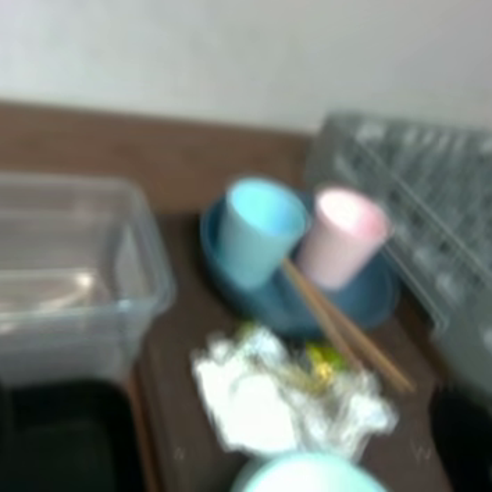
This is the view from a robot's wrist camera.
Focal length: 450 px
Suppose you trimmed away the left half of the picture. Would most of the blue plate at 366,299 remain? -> Yes.
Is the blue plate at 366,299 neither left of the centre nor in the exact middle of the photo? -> Yes.
